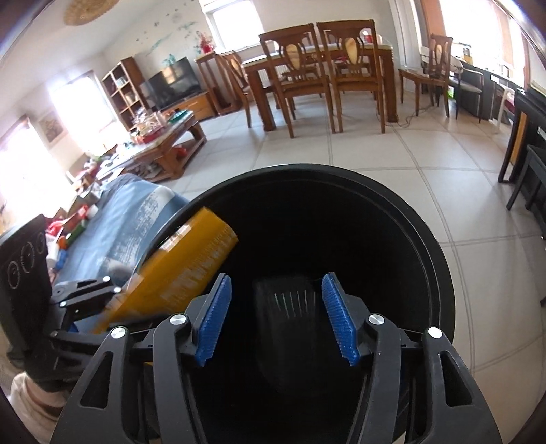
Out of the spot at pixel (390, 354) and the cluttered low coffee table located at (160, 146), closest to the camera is the spot at pixel (390, 354).
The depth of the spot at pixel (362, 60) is 1.15 m.
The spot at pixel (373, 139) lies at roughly 1.51 m from the camera.
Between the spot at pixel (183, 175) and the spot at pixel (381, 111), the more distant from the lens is the spot at pixel (183, 175).
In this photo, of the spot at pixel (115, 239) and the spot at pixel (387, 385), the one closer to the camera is the spot at pixel (387, 385).
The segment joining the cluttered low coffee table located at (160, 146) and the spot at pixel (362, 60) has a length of 1.91 m.
